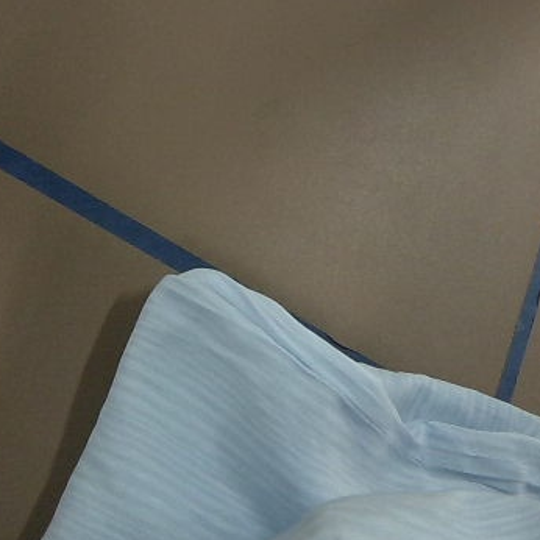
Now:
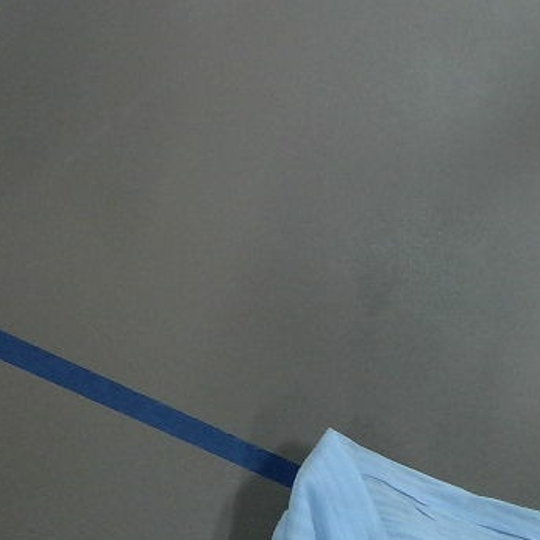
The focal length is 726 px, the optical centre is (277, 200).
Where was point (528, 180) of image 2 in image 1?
[436, 23]
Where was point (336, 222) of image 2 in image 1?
[236, 31]
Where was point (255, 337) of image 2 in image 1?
[142, 124]
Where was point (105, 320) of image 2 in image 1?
out of view
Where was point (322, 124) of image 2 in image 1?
out of view
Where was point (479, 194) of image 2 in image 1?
[386, 28]
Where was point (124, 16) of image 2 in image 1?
out of view
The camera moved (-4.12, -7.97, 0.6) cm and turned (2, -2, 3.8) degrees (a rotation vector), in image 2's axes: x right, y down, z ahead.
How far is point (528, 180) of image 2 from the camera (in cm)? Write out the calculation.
In image 1: (436, 23)
Lens distortion: small
Without the rotation = (436, 23) rotated by (-2, 2, -3.8) degrees = (450, 37)
Disparity in y = 37 - 180 = -143 px
Pixels from centre = 37 - 200 = -163 px
Depth = (focal length * move down - pixels from centre * move ahead) / disparity = (726 * (-7.97) - (-163) * 0.6) / (-143) = (-5786.22 - (-97.8)) / (-143) = -5688.42 / (-143) = 39.8 cm
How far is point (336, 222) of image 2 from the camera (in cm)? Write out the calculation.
In image 1: (236, 31)
Lens distortion: small
Without the rotation = (236, 31) rotated by (-2, 2, -3.8) degrees = (251, 60)
Disparity in y = 60 - 222 = -162 px
Pixels from centre = 60 - 200 = -140 px
Depth = (focal length * move down - pixels from centre * move ahead) / disparity = (726 * (-7.97) - (-140) * 0.6) / (-162) = (-5786.22 - (-84)) / (-162) = -5702.22 / (-162) = 35.2 cm
